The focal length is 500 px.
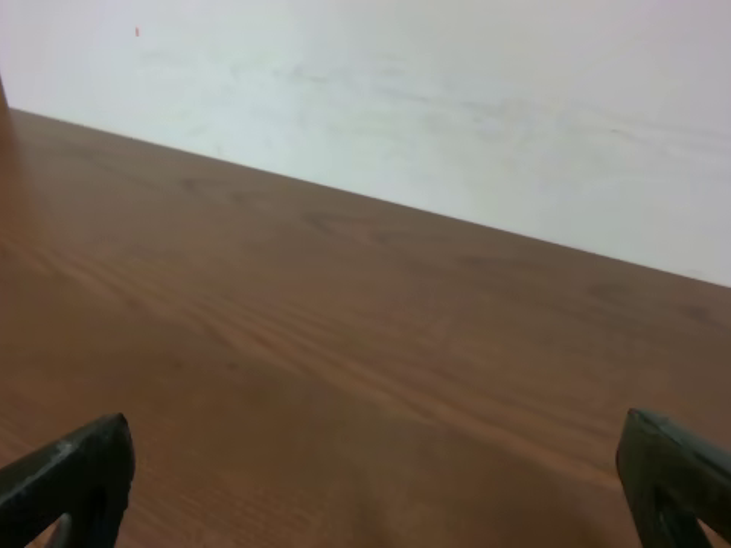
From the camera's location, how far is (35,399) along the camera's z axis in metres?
0.322

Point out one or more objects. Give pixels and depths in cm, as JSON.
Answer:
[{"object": "white wall", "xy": [468, 107], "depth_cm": 57.3}]

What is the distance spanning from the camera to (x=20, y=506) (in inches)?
2.71

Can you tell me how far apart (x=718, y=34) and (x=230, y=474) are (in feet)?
1.820

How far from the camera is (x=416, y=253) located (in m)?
0.544

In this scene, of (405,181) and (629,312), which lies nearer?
(629,312)

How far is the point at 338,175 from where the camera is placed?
0.683 m

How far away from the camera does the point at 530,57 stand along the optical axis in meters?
0.524

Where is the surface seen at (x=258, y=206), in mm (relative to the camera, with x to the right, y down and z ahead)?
(-132, -84, 613)

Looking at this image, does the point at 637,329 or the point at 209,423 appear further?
the point at 637,329

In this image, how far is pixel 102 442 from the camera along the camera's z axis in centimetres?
8.8

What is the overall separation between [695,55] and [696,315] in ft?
0.825

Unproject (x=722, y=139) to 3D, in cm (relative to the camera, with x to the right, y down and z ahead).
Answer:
(35.6, -13.4, 48.2)

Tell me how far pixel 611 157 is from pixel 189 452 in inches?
19.64

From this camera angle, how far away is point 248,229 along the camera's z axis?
0.557 m

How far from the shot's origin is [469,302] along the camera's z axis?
467 millimetres

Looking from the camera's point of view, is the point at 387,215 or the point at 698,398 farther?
the point at 387,215

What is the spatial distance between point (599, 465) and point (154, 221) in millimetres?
491
